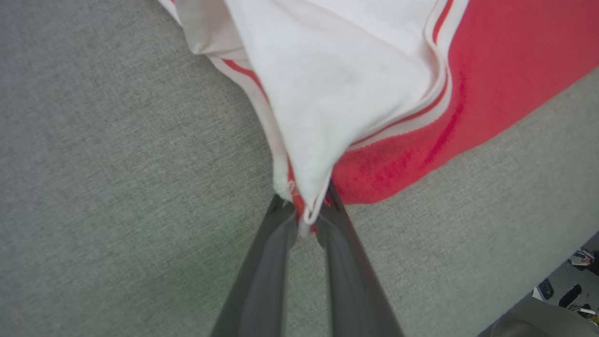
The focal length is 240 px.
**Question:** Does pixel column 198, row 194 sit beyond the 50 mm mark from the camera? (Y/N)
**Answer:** Y.

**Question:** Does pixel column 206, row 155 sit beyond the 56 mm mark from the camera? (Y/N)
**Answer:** Y.

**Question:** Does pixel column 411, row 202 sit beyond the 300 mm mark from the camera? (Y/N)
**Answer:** N.

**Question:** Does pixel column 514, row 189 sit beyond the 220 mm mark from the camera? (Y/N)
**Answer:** N.

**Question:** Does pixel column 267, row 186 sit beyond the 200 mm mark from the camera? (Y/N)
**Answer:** N.

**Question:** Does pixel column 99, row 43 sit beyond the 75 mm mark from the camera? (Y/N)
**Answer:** Y.

